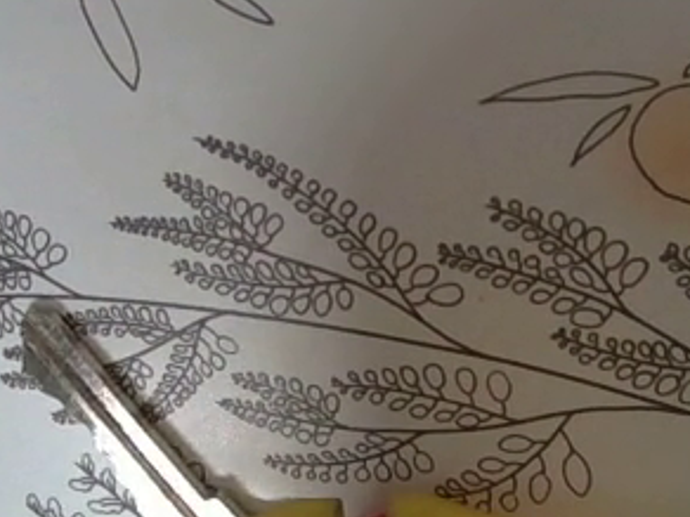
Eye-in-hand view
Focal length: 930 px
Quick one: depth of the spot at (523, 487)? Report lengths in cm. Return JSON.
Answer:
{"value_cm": 9.4}
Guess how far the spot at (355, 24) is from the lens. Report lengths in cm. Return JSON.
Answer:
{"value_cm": 8.2}
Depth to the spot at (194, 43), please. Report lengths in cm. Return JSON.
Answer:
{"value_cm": 8.7}
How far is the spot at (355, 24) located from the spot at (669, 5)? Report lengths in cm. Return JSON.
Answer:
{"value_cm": 2.7}
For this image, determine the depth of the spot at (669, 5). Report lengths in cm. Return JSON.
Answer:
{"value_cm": 7.5}
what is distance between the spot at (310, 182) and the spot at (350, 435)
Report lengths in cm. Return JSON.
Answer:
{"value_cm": 2.7}
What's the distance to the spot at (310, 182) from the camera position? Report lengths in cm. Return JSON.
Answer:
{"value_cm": 8.9}
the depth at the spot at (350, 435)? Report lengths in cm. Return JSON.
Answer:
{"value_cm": 9.8}
